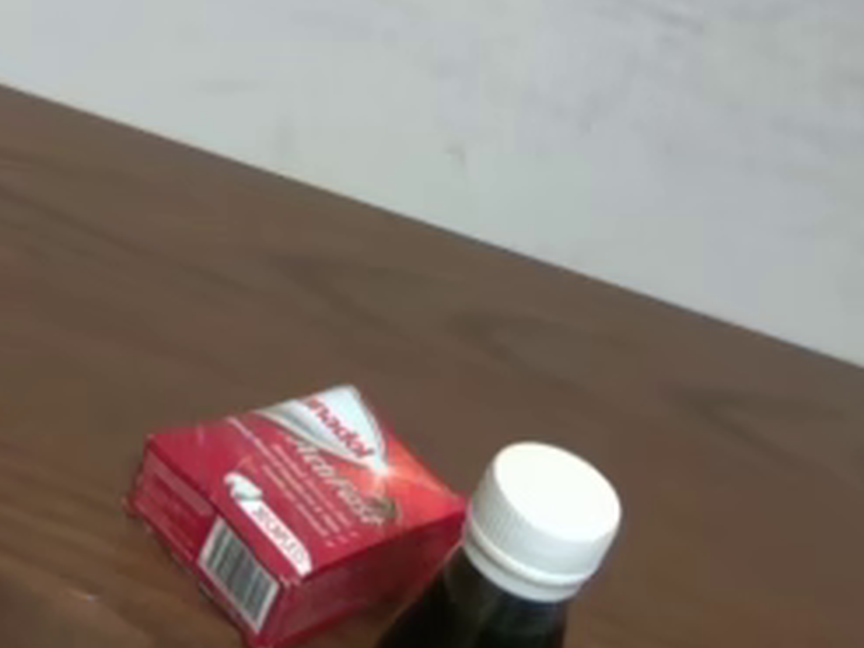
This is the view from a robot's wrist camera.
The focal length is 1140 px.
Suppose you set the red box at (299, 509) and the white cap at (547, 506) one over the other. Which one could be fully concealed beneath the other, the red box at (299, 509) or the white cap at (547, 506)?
The white cap
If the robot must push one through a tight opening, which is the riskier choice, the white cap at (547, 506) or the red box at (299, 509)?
The red box
